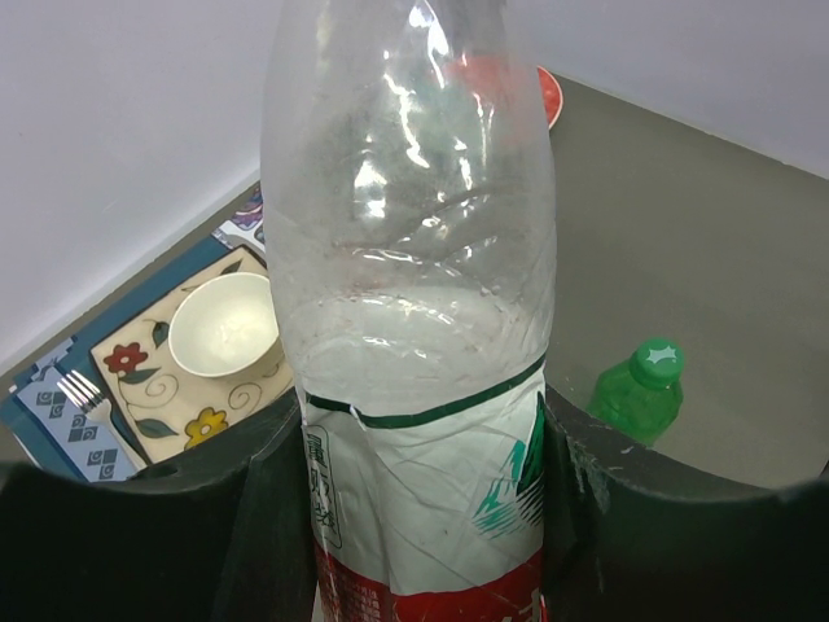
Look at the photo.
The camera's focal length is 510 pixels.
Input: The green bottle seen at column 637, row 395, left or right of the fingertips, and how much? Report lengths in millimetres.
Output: Right: 147 millimetres
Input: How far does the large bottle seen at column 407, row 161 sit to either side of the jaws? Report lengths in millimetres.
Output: Left: 3 millimetres
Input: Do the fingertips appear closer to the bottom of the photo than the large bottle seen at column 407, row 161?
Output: Yes
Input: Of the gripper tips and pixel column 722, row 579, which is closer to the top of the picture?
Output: The gripper tips
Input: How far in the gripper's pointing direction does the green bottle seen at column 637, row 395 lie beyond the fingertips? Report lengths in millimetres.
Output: 99 millimetres
